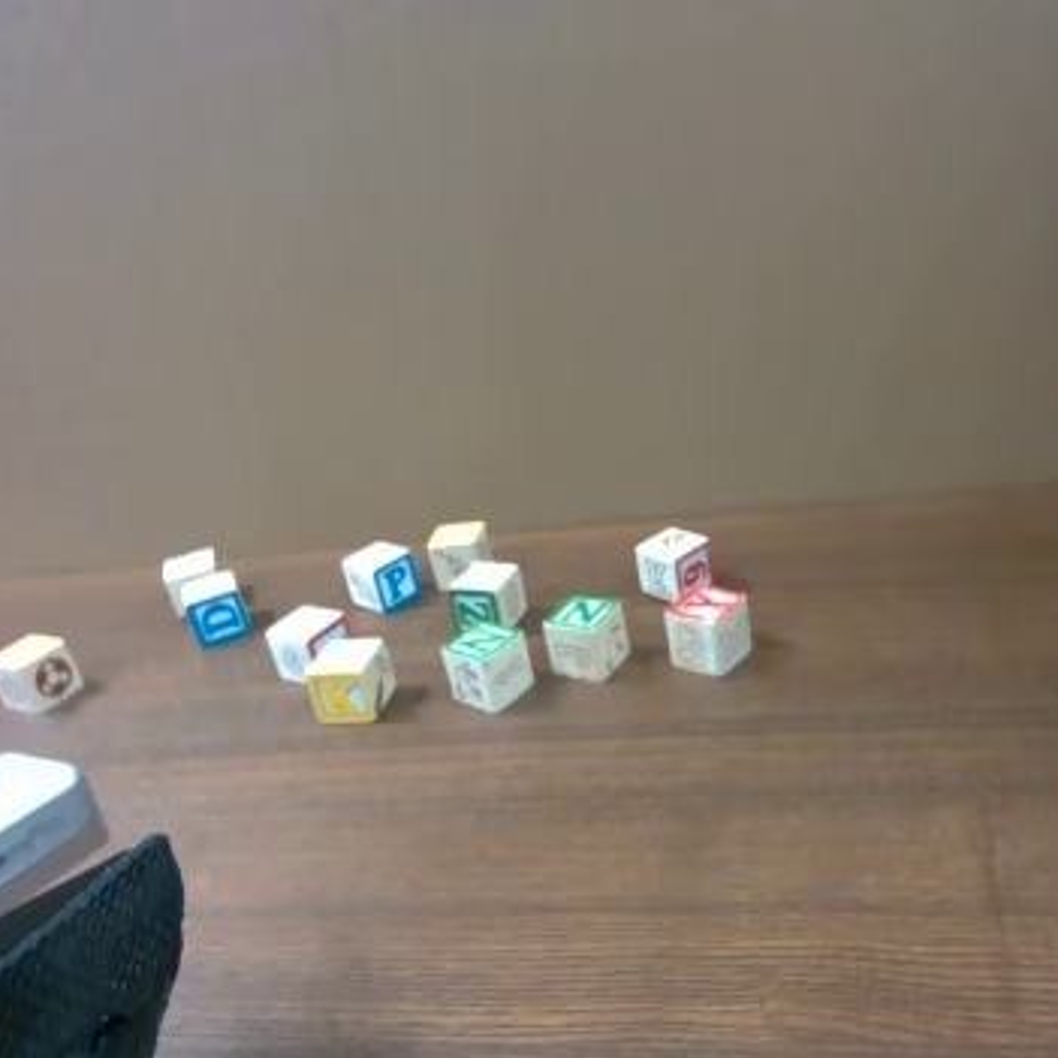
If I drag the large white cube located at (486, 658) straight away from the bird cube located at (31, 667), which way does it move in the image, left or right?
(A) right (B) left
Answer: (A) right
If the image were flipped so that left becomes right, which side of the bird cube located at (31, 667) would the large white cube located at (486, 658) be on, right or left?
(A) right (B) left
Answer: (B) left
